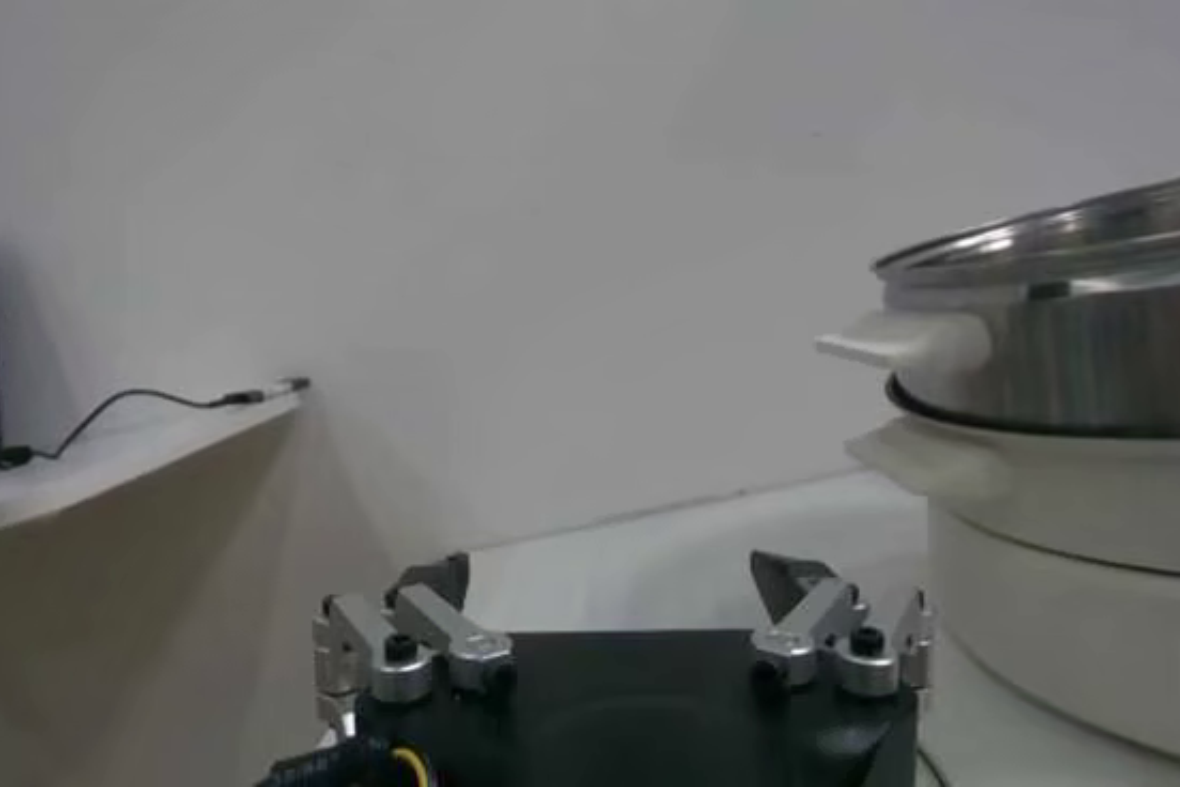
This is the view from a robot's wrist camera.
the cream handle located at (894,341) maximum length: 79 mm
